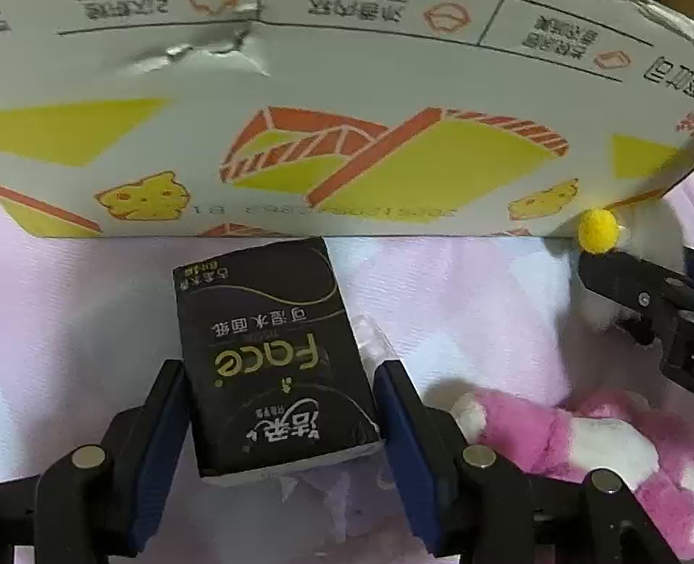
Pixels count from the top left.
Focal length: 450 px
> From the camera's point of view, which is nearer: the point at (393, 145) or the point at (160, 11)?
The point at (160, 11).
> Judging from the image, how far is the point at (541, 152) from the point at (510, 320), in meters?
0.067 m.
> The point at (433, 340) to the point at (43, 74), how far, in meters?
0.133 m.
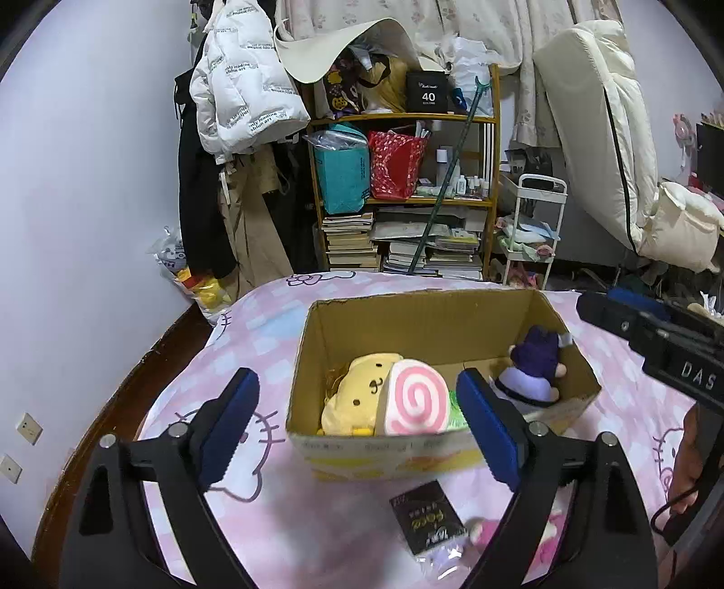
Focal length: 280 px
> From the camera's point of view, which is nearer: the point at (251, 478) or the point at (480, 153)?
The point at (251, 478).
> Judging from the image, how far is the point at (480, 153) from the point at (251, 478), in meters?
1.275 m.
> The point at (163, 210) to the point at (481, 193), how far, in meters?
1.244 m.
